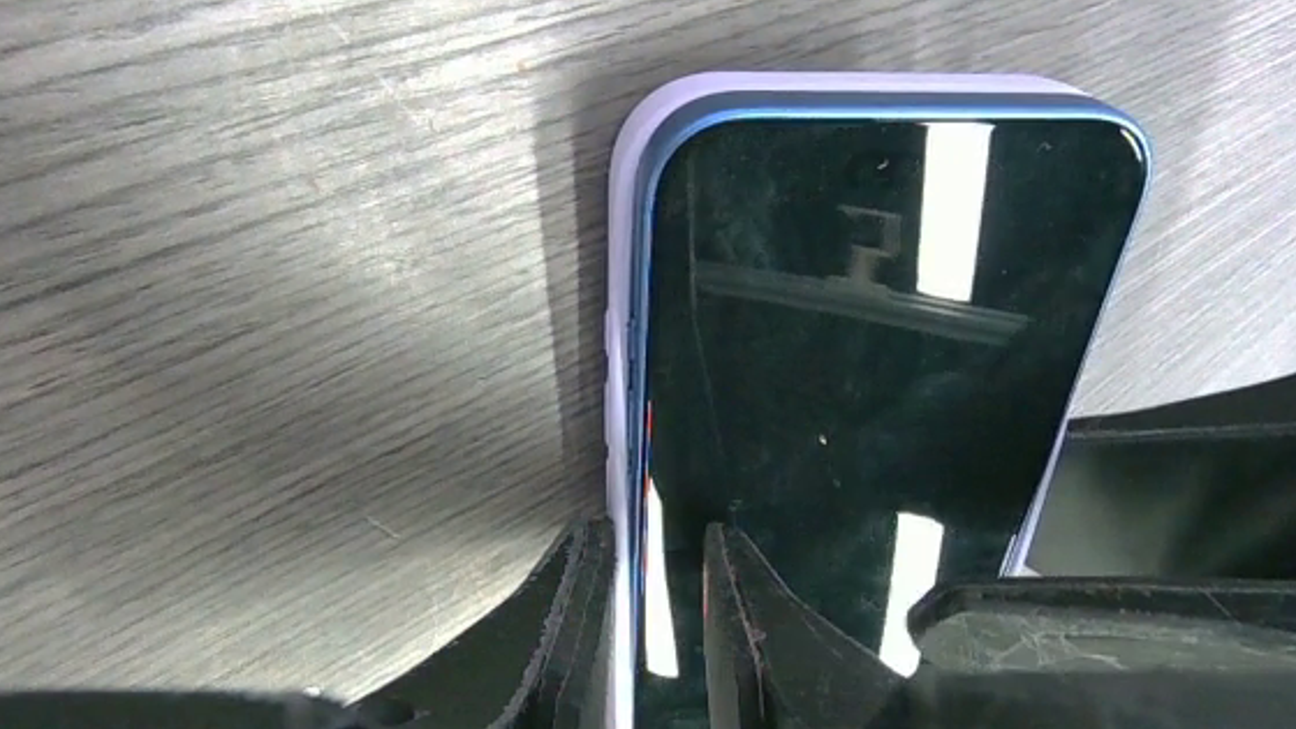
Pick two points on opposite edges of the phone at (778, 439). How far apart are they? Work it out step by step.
Actual size ≈ 7.7 cm
Edges: (607, 439), (1061, 439)
Size in the image = 1061 - 607 = 454 px
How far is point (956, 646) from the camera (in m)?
0.137
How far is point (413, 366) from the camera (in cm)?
12.0
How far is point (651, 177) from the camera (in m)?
0.112
